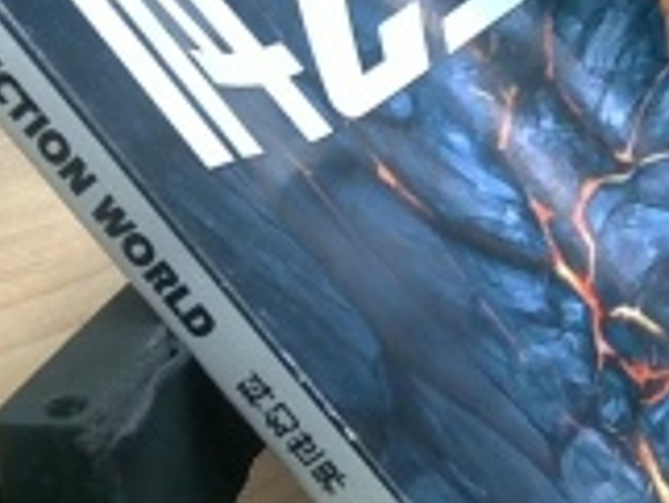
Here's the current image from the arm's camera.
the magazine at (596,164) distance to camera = 137 mm
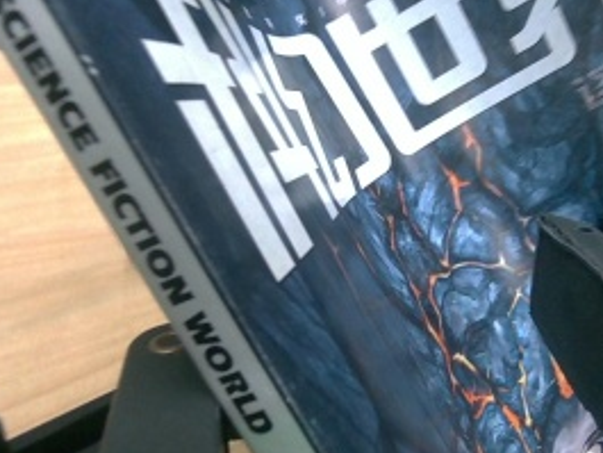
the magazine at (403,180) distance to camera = 155 mm
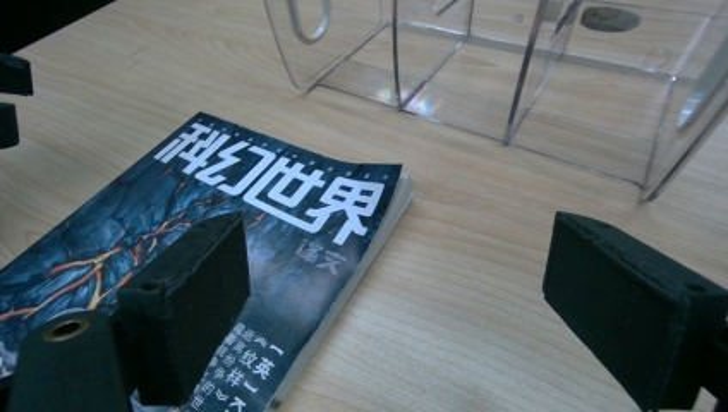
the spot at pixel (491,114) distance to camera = 258 mm
